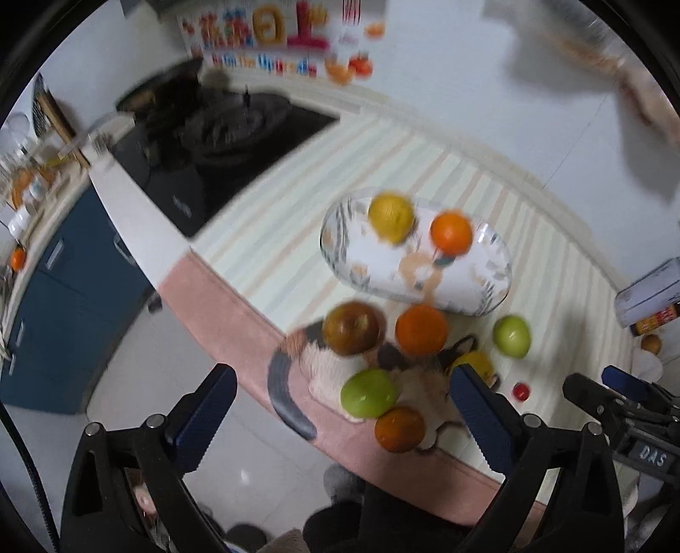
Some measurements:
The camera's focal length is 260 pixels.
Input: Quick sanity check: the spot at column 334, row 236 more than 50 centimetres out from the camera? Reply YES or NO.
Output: NO
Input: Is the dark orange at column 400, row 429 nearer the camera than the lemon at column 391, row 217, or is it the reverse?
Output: The dark orange
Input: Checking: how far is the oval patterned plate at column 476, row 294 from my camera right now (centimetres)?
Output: 33.0 centimetres
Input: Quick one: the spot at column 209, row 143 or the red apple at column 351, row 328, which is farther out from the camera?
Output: The spot at column 209, row 143
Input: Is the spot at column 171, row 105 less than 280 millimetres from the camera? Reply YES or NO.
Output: NO
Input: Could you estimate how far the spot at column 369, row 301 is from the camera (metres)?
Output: 0.335 metres
